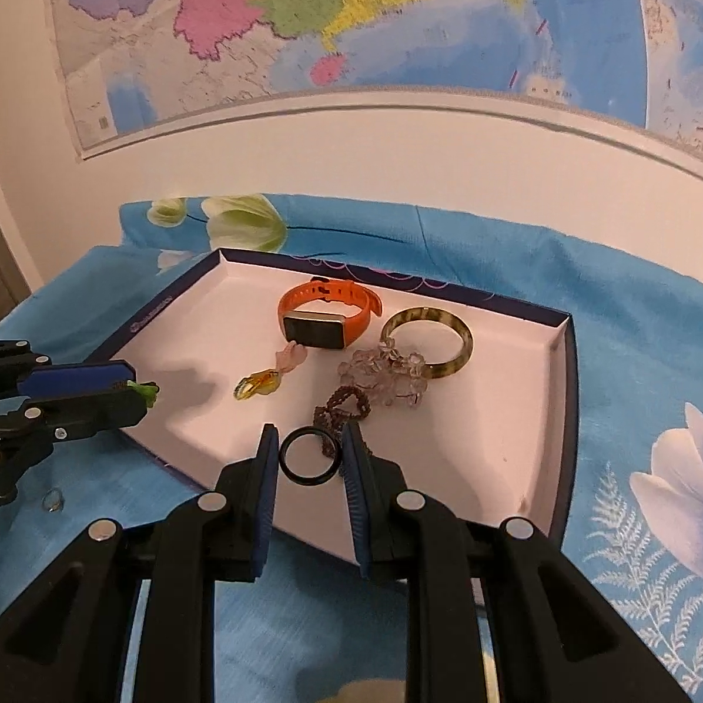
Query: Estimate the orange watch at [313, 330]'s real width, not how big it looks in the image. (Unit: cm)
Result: around 6.7cm
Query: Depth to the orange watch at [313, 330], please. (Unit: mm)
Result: around 233mm
